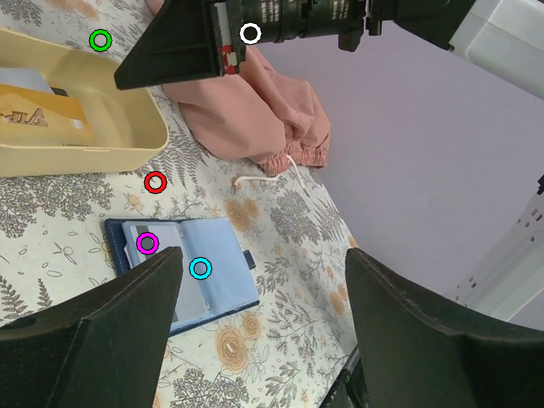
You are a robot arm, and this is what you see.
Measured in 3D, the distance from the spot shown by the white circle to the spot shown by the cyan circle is 20.7 centimeters.
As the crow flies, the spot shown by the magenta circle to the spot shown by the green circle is 26.4 centimeters.
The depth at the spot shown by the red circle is 36.8 centimeters.
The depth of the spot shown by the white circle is 28.3 centimeters.
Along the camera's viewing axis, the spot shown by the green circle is 41.5 centimeters out.
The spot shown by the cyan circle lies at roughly 34.1 centimeters from the camera.
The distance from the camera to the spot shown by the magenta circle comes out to 30.4 centimeters.
